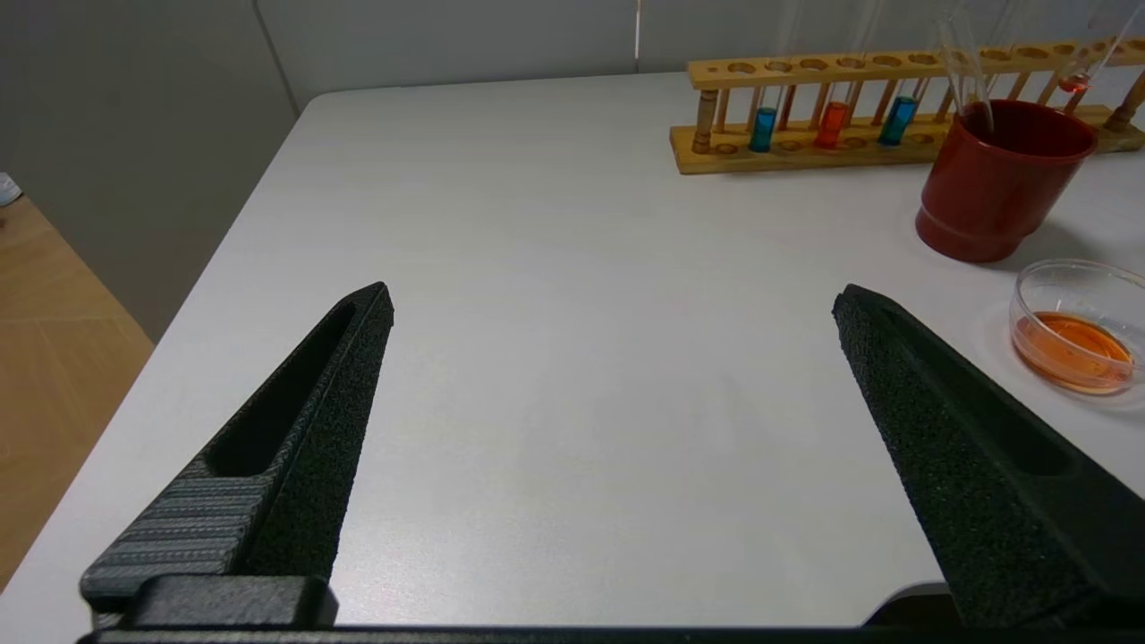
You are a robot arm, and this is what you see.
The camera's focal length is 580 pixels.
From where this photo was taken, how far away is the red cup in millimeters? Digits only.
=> 315
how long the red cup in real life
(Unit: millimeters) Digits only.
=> 97
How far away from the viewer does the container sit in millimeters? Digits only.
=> 302
